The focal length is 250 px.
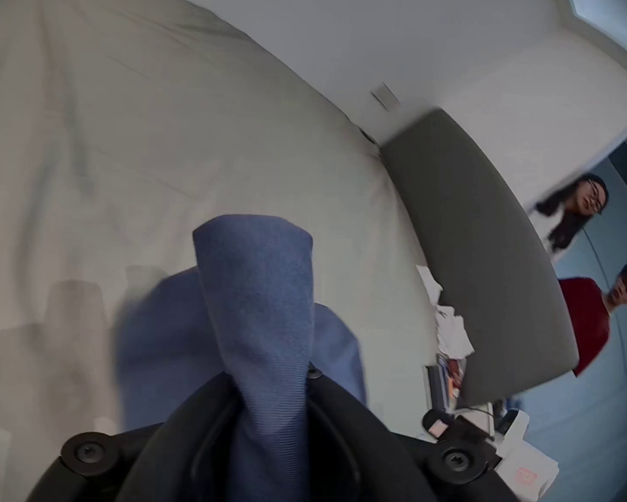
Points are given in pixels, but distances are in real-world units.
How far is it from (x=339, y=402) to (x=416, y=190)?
4.215 ft

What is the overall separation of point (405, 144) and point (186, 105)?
1.308 m

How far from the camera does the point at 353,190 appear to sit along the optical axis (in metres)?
0.733

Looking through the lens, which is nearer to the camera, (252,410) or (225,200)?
(252,410)

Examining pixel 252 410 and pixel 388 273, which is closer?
pixel 252 410

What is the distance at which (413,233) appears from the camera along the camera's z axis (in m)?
1.074

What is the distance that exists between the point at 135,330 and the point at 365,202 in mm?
708

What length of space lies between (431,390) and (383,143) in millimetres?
1387

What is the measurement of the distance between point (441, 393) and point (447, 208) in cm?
78.5

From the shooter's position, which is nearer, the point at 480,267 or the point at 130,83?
the point at 130,83

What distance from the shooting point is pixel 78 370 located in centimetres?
11.7

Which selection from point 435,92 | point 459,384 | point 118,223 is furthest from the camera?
point 435,92

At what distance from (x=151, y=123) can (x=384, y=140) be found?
4.822 feet

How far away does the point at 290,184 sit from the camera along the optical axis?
1.553 feet

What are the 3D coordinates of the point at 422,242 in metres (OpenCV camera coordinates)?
(0.506, -0.035, 1.083)

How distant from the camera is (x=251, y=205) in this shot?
1.189 feet

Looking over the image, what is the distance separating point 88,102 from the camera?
19.7 centimetres

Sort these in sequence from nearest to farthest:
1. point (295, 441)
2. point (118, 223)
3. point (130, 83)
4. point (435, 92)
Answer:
point (295, 441) < point (118, 223) < point (130, 83) < point (435, 92)

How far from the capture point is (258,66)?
705mm

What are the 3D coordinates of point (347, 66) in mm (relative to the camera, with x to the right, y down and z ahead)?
(206, -947, 1047)

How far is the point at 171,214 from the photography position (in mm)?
249

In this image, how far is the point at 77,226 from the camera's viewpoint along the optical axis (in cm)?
15.8

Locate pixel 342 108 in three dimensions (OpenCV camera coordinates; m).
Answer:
(0.184, -0.810, 1.261)
